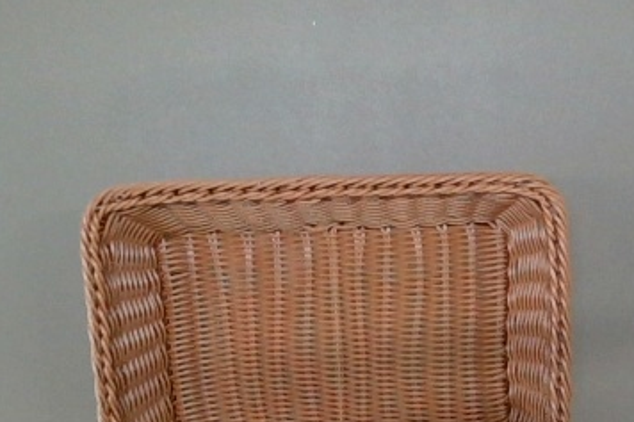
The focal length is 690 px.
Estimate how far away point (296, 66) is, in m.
0.517
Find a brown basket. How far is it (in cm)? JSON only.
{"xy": [316, 340], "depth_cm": 54.9}
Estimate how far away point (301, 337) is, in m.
0.548
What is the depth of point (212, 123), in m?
0.523
